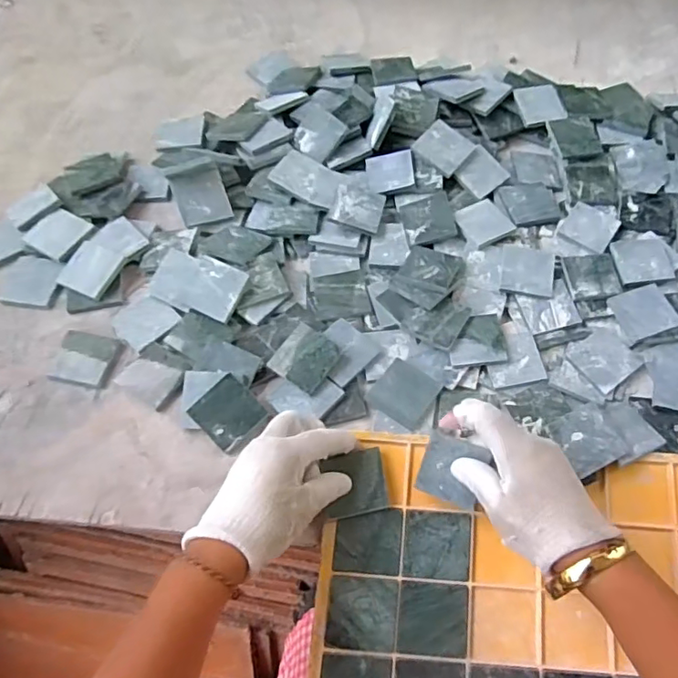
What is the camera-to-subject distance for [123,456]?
0.483 meters

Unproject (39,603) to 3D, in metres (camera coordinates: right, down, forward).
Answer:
(-0.309, 0.282, 0.604)

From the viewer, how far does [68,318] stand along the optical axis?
554 mm

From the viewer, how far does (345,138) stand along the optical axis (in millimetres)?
599

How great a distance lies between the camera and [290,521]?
14.49 inches

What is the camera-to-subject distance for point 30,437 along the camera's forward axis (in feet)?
1.626

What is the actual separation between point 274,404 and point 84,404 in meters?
0.169

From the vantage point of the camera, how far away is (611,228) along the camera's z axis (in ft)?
1.724

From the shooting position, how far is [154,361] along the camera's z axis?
0.518 m

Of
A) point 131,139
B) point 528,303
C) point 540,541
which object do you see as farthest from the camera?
point 131,139

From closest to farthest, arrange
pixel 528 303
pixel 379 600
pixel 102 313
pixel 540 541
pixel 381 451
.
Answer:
1. pixel 540 541
2. pixel 379 600
3. pixel 381 451
4. pixel 528 303
5. pixel 102 313

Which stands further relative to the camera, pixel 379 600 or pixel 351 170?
pixel 351 170

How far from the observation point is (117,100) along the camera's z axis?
717mm

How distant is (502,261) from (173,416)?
325mm

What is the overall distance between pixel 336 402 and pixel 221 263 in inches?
6.66

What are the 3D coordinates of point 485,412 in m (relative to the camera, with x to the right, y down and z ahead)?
(0.101, 0.051, 0.368)

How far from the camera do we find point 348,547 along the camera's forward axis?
1.344 feet

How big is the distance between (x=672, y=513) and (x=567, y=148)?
0.380 metres

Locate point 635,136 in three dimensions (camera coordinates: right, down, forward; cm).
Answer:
(31.8, -21.2, 58.3)

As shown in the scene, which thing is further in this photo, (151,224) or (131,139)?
(131,139)

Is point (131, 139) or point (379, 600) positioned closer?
point (379, 600)

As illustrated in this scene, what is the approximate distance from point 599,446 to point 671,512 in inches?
2.98

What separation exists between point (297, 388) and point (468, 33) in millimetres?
524
